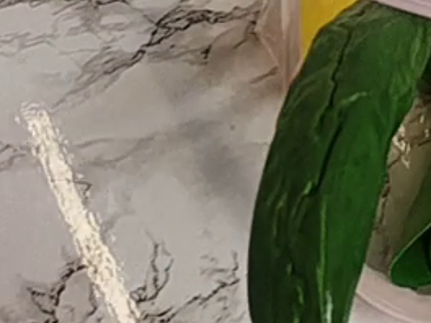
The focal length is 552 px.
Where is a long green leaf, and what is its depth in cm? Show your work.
Pixel: (328, 196)
Endpoints: (250, 232), (363, 262)
Size in the image = sqrt((363 - 250)^2 + (262 - 232)^2) = 117 px
Actual size: about 2.2 cm
Distance = focal length * actual size / size in the image = 552 * 2.2 / 117 = 10.4 cm
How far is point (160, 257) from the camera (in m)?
0.204
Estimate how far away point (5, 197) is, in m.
0.190
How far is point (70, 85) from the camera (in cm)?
21.9
